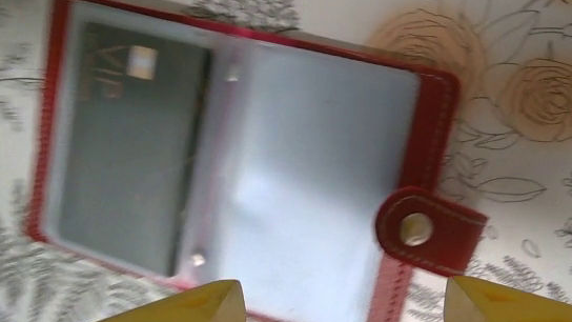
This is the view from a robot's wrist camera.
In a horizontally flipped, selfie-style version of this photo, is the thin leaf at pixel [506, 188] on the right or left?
left
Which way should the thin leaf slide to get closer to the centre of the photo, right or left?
left
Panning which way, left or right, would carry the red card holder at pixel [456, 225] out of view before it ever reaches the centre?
left
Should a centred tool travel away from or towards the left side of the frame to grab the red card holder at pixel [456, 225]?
away from
